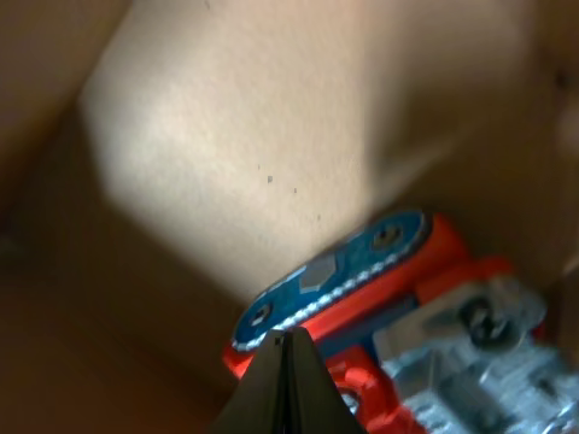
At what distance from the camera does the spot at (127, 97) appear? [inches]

5.2 in

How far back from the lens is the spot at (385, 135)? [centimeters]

13.3 cm

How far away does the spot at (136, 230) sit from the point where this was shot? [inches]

5.9 in

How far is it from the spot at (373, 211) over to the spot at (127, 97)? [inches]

3.7 in

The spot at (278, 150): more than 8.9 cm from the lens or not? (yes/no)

Yes

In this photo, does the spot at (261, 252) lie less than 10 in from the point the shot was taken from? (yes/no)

Yes

